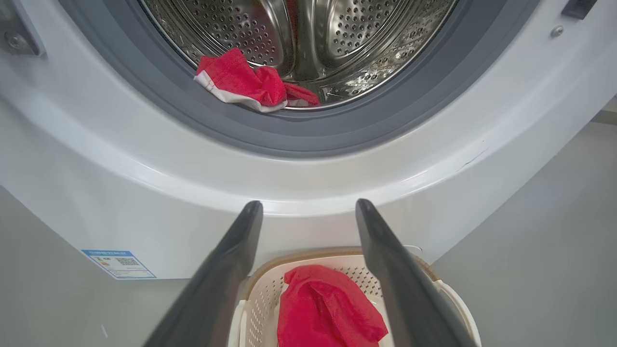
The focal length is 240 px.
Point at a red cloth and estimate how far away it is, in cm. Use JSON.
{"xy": [328, 316], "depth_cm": 31.2}
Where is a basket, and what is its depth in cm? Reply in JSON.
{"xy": [256, 313], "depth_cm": 33.4}
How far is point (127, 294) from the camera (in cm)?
39.5
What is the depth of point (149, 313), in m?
0.378
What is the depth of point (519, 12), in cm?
15.8
